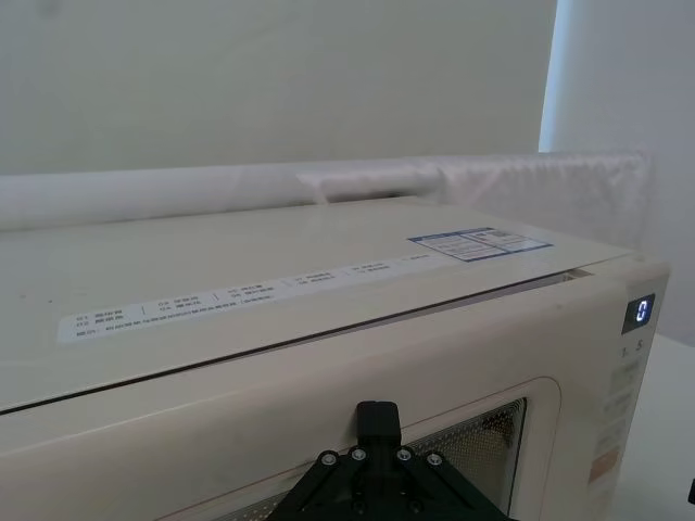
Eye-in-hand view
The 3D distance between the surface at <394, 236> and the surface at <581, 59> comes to 76 centimeters.
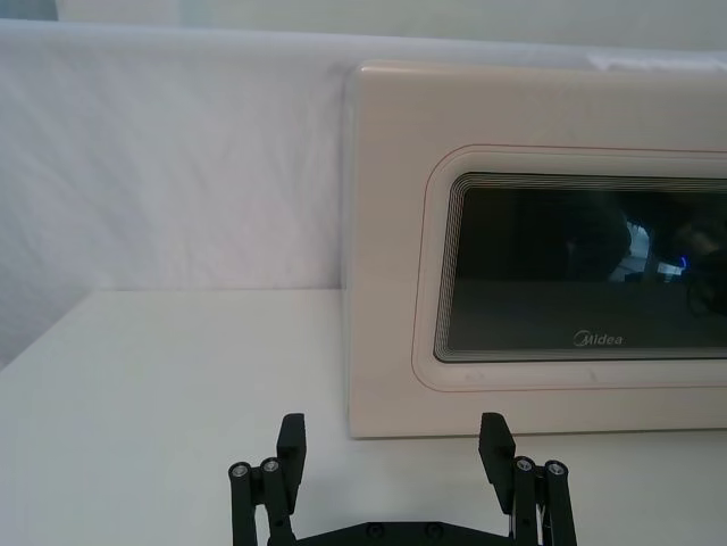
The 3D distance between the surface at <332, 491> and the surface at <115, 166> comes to 42 centimeters.
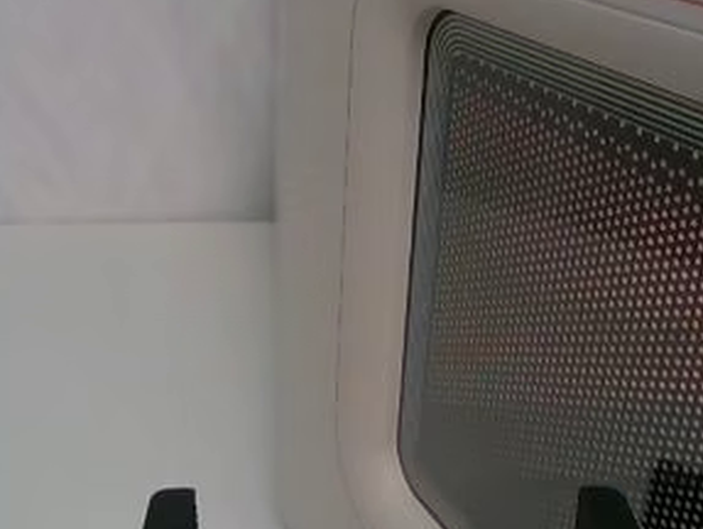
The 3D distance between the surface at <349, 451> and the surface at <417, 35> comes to 13 centimeters.
